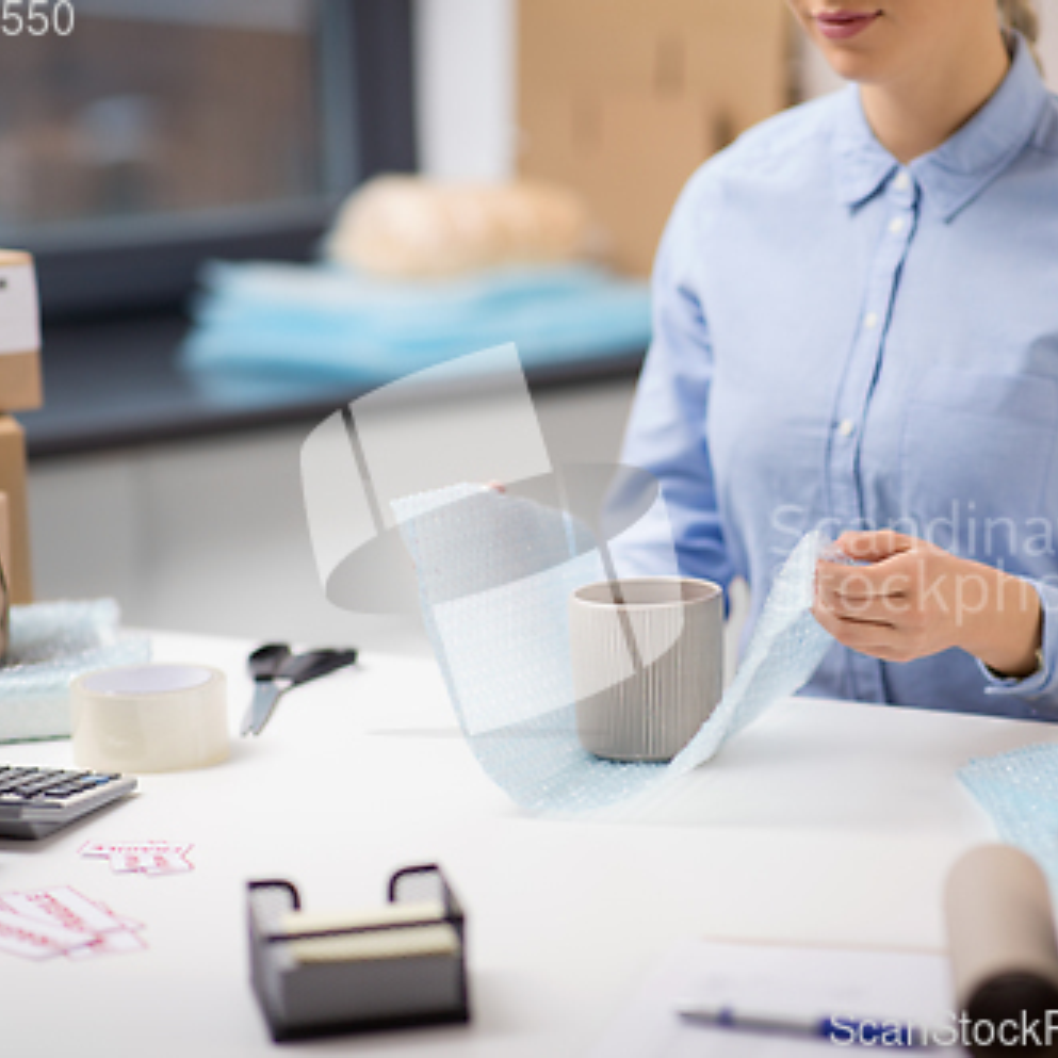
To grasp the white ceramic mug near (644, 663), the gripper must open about 0.3 ft.
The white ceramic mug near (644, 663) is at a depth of 5.3 ft.
